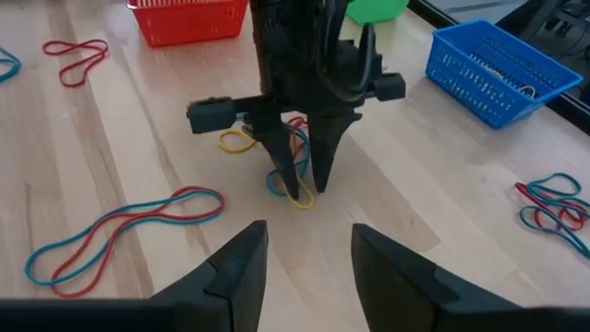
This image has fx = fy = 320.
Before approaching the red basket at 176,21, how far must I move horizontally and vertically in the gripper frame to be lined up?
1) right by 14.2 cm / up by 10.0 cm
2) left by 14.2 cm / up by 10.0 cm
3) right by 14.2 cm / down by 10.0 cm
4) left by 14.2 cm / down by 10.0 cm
2
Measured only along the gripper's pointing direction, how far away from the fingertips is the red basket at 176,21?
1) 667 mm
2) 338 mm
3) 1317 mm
2
